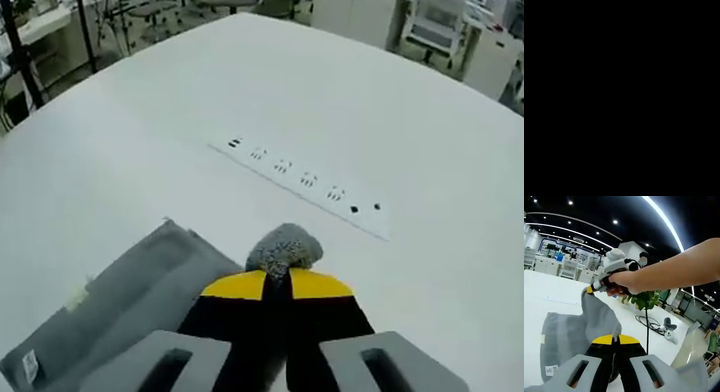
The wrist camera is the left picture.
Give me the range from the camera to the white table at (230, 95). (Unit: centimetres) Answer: 48.9
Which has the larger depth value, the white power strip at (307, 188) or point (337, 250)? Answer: white power strip at (307, 188)
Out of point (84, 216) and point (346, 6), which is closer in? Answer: point (84, 216)
